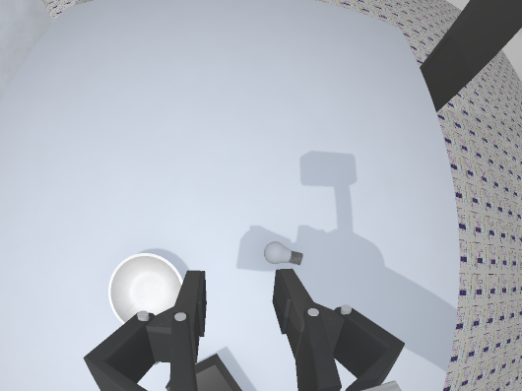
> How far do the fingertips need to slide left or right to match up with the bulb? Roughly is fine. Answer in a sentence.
The left/right gap between the gripper fingers and the bulb measures 5 cm right.
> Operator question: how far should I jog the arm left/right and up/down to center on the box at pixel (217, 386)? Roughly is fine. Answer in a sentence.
To face the box head-on, the hand should translate 2 cm left and 14 cm down.
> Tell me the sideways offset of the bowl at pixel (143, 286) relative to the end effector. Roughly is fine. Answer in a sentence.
Laterally, the bowl lies away from the gripper tips by 10 cm left.
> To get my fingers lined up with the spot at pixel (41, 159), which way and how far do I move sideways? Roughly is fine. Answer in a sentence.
The TCP must translate sideways to align with the spot at pixel (41, 159), by 28 cm left.
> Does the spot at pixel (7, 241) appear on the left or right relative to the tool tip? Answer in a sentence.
Relative to my fingers, the spot at pixel (7, 241) is on my left.
